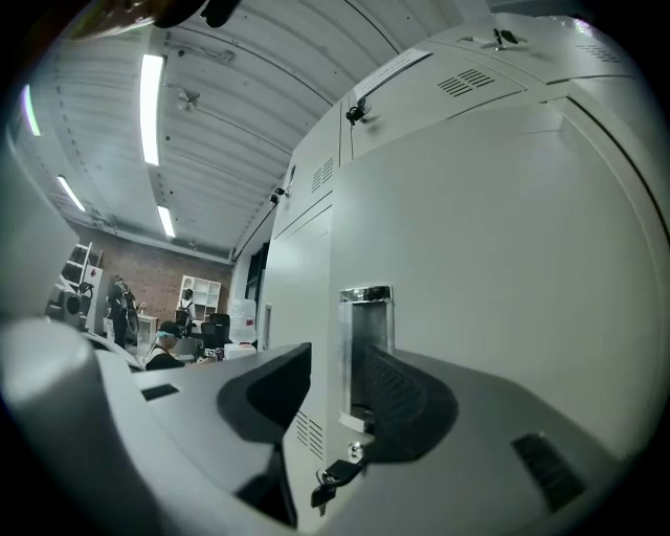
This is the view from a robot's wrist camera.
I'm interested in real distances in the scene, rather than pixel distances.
<question>What is the Euclidean distance between the point at (386, 186) and the point at (314, 273)?</question>
<answer>152 millimetres.</answer>
<question>Which would the camera see as farther away: the point at (386, 186) or the point at (314, 273)?</question>
<answer>The point at (314, 273).</answer>
<question>If I'm looking through this camera, how far away is the point at (258, 216)?</question>
<answer>2647 millimetres.</answer>
<question>How far apart, point to point, are the point at (258, 216) and the point at (335, 135)?</question>
<answer>2829 millimetres.</answer>
<question>Camera-to-point at (230, 209) range?</question>
<answer>2482 millimetres.</answer>
<question>Which has the lower depth value, the point at (335, 135) or the point at (453, 277)?</question>
<answer>The point at (453, 277).</answer>
<question>Guess how far the point at (332, 286) is from the lens.</question>
<answer>193 millimetres.</answer>
<question>The point at (453, 277) to the point at (332, 286), how far?</question>
<answer>131 millimetres.</answer>
